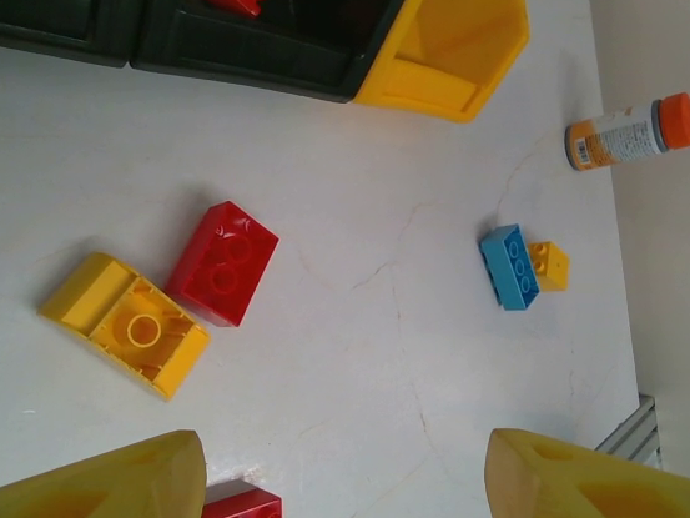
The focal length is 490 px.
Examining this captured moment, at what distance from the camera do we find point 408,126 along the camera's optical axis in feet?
1.162

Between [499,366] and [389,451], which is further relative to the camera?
[499,366]

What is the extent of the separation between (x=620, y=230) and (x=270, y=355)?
58.9 cm

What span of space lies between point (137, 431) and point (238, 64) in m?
0.165

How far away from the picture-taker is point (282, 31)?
8.80 inches

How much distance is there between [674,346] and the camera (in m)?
0.640

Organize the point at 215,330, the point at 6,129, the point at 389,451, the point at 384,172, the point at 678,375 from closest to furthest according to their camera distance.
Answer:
the point at 6,129 < the point at 215,330 < the point at 389,451 < the point at 384,172 < the point at 678,375

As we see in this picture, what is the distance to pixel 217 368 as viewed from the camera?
0.233m

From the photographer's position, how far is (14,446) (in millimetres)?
174

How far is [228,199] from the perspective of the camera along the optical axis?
247 millimetres

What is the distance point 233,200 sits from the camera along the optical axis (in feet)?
0.817

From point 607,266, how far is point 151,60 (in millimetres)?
567

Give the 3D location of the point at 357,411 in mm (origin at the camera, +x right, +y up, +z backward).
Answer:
(7, -91, -292)

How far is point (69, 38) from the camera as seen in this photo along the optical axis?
0.564 ft

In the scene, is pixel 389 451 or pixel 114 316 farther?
pixel 389 451

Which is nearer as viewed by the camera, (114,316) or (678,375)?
(114,316)

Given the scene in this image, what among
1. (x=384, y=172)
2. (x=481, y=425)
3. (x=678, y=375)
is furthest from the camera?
(x=678, y=375)

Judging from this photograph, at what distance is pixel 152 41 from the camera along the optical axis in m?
0.187

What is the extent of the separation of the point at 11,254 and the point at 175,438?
139mm

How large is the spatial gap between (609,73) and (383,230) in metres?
0.518

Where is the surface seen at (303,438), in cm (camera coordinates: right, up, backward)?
(-2.2, -9.8, -26.3)

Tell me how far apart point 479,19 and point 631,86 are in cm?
41.7

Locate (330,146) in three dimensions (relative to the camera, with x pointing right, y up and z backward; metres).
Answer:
(-0.009, 0.068, -0.299)
